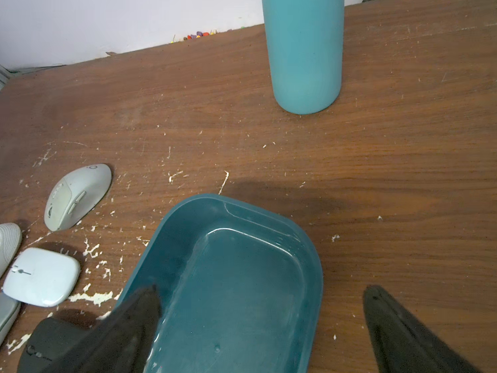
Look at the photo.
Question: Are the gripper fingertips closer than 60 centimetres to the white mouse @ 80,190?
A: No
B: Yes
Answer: B: Yes

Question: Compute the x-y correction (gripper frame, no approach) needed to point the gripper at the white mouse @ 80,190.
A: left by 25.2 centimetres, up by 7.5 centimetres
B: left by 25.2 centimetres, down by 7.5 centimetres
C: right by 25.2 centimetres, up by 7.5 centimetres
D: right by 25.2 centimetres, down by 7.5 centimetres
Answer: B: left by 25.2 centimetres, down by 7.5 centimetres

